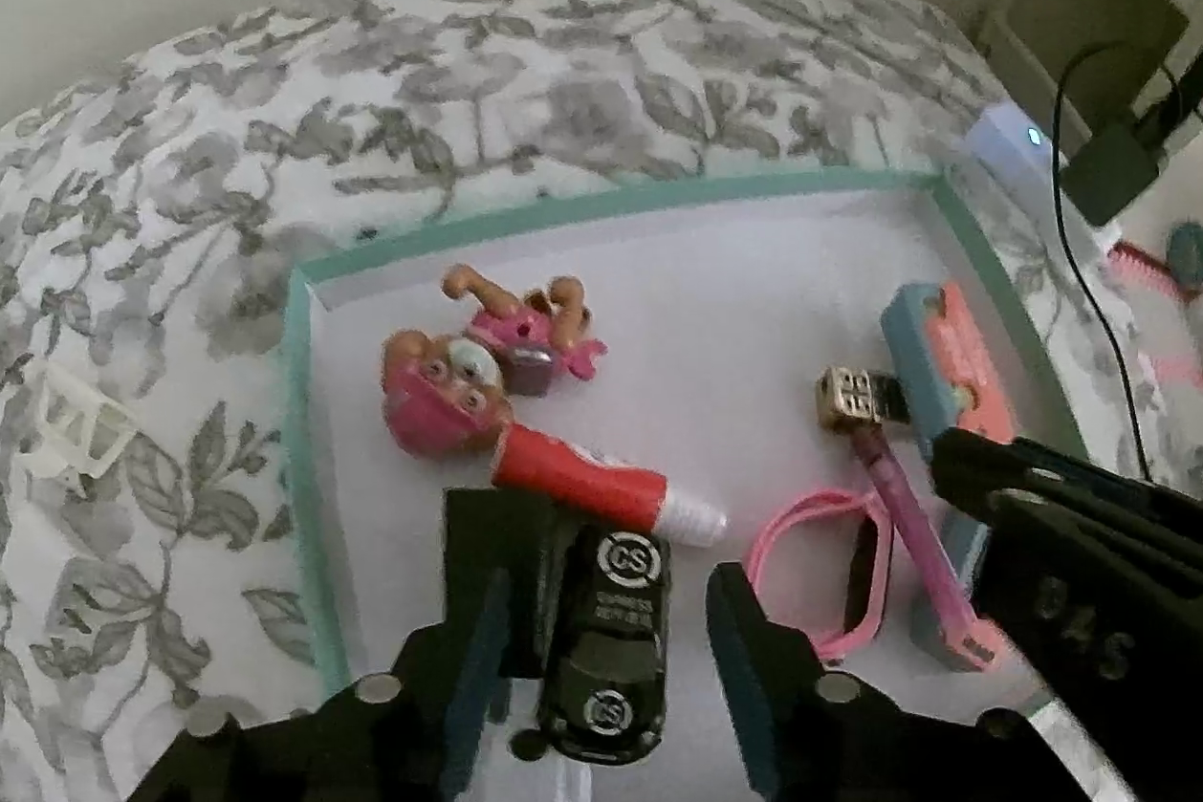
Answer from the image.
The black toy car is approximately 2.9 cm in width.
